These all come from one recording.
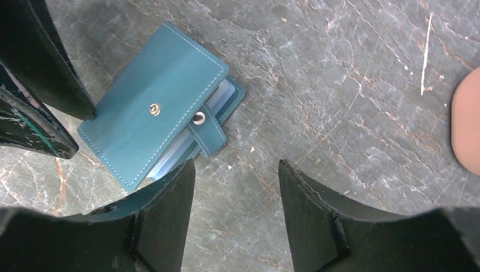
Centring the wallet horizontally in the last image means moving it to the right.
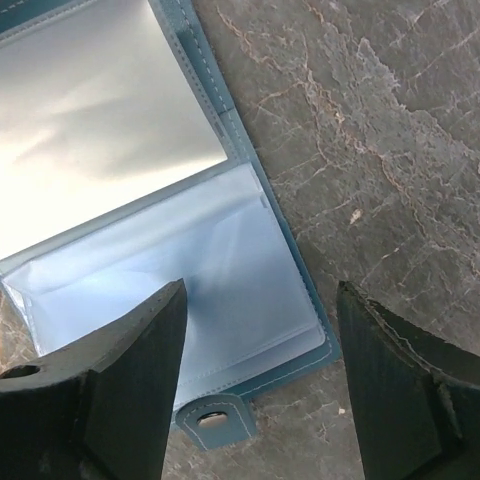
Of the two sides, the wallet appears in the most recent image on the left.
